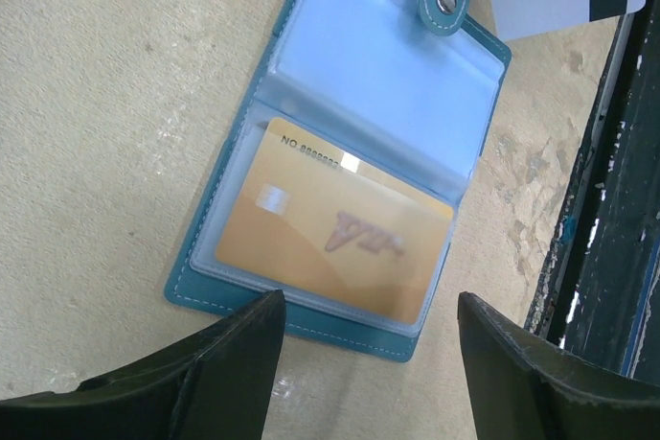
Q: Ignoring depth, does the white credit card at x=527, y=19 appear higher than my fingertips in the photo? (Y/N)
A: Y
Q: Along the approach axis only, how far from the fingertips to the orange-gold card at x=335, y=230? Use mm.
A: 24
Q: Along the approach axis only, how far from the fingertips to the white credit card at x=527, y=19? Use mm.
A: 89
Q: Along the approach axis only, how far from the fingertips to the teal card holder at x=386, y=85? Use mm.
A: 73
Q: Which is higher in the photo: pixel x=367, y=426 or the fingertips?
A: the fingertips
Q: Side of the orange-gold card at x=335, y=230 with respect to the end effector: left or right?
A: left
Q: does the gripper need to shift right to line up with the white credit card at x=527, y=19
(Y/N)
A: Y
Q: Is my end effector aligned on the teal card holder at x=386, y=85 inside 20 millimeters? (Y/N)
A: N
